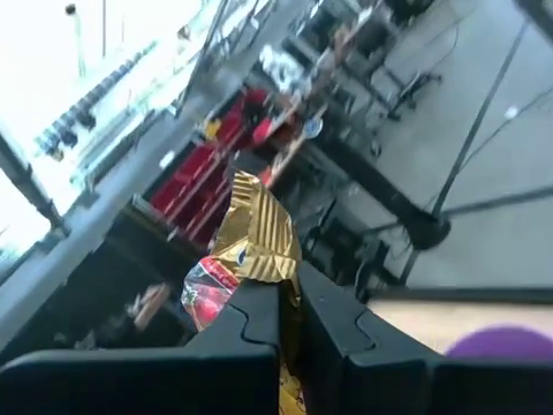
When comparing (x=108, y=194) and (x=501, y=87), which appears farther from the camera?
(x=108, y=194)

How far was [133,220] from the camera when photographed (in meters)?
4.24

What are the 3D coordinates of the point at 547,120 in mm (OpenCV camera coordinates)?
(1496, -481, 2144)

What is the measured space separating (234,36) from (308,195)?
2.05 m

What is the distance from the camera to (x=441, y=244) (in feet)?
7.14

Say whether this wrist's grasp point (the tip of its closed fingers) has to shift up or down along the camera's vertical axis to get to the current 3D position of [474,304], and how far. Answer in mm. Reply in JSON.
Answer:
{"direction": "down", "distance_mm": 131}

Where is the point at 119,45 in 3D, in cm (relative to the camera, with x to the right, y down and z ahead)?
(-151.2, -155.4, 348.9)

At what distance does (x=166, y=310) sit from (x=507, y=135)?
2.60m

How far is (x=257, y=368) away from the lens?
0.113 feet

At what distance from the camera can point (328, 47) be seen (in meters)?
4.17

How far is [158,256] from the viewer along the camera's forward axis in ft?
13.88

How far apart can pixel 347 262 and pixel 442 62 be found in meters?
2.71

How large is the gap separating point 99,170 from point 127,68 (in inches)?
47.78

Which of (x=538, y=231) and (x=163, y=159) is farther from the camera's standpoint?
(x=163, y=159)

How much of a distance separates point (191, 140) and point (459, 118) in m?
2.82

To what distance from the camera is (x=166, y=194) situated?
4.33 meters

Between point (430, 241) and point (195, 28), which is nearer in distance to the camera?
point (430, 241)

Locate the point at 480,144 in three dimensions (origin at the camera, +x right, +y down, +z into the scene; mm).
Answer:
(1326, -408, 2502)

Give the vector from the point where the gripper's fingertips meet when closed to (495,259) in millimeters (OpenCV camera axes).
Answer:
(1012, 225, 1675)

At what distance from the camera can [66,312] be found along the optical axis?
3979 mm

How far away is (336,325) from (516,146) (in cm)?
256.3

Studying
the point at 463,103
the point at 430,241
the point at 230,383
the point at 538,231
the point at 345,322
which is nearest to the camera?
the point at 230,383

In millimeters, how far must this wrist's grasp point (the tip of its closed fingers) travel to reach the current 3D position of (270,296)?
31

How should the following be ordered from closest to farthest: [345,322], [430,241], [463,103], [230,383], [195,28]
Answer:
[230,383], [345,322], [430,241], [463,103], [195,28]

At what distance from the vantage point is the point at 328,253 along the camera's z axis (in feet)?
7.99

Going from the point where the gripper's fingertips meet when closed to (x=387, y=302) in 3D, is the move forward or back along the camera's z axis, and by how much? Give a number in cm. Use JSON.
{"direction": "forward", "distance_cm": 65.2}

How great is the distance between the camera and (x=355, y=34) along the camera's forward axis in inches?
163.61
